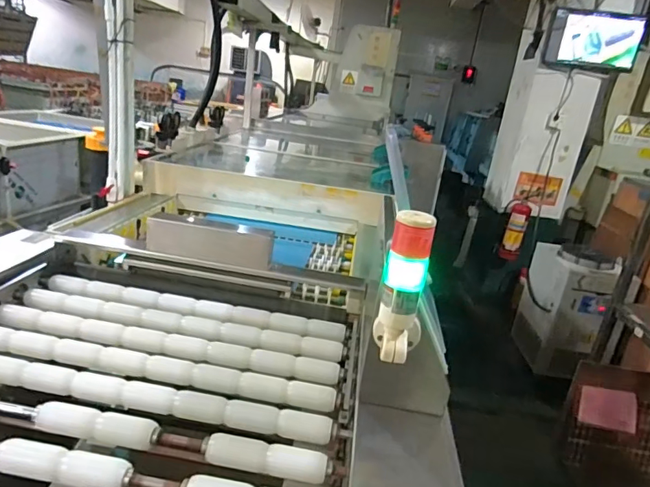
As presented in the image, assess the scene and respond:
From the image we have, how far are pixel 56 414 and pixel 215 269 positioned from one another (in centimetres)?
53.6

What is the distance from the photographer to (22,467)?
2.081 feet

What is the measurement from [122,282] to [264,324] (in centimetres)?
38.8

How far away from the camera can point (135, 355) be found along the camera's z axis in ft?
2.897

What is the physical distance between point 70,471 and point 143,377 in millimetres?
232

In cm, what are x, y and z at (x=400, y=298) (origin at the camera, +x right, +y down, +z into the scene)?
(9.8, 7.1, 59.8)

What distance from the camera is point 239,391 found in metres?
0.849

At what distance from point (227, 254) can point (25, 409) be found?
1.983ft

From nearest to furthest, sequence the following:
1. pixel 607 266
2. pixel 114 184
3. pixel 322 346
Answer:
pixel 322 346 < pixel 114 184 < pixel 607 266

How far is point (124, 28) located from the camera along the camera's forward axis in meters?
1.538

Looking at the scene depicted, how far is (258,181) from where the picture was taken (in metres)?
1.749

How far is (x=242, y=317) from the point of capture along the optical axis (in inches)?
42.99

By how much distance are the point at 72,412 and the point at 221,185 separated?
1155 millimetres

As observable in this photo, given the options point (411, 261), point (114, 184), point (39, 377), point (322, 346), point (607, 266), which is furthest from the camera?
point (607, 266)

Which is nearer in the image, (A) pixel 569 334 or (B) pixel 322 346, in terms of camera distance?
(B) pixel 322 346

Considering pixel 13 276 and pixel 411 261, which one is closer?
pixel 411 261

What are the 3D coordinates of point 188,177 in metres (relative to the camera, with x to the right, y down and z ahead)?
(-0.526, -0.253, 1.782)

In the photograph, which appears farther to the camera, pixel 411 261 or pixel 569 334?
pixel 569 334

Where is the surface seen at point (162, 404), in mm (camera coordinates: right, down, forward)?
(-275, 273, 785)

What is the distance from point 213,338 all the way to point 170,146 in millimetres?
1365

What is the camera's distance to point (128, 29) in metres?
1.546

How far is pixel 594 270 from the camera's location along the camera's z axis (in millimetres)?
2478

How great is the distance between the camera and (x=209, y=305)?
1113 mm
